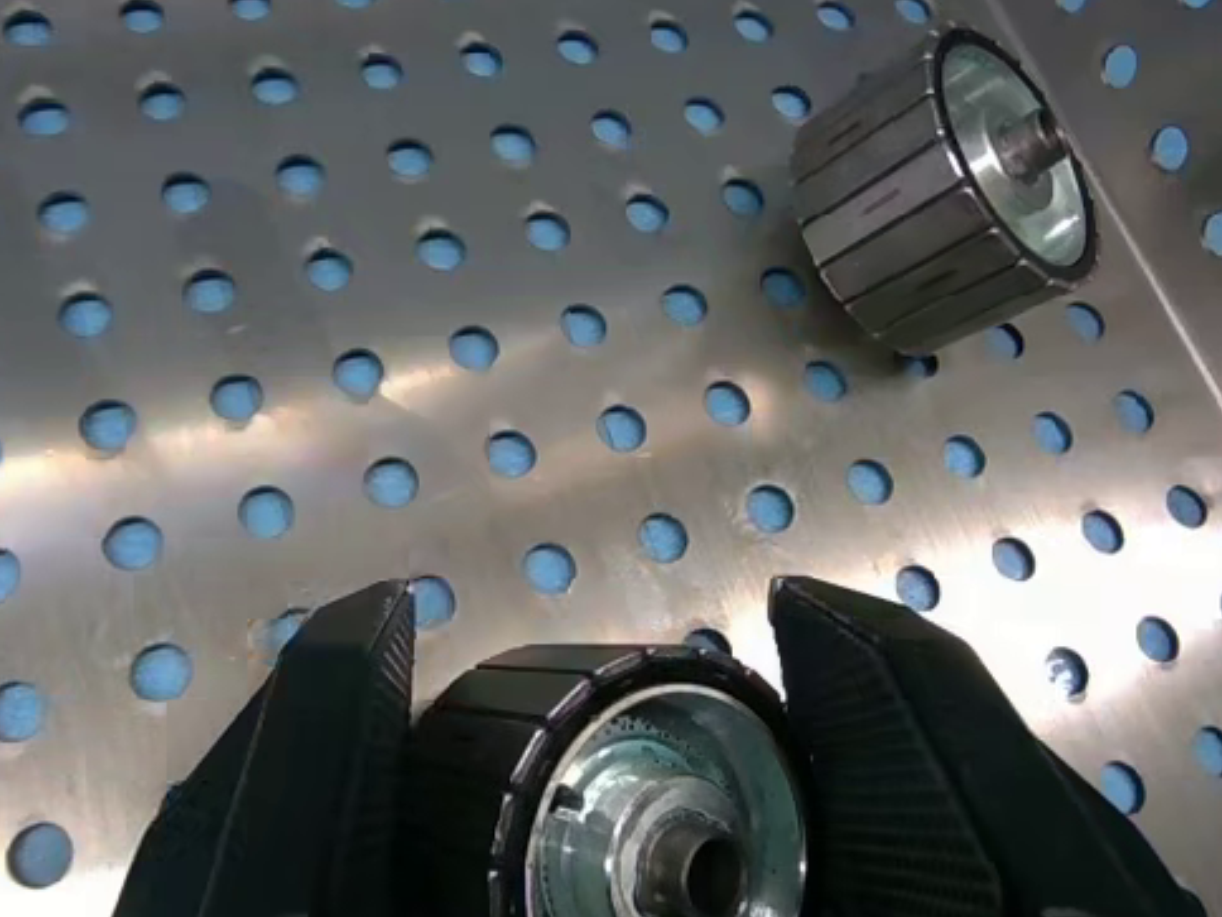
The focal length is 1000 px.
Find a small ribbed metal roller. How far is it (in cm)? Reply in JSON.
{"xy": [940, 195], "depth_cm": 13.8}
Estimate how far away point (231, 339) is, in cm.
13.8
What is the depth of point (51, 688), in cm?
11.6
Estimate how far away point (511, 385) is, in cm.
14.4
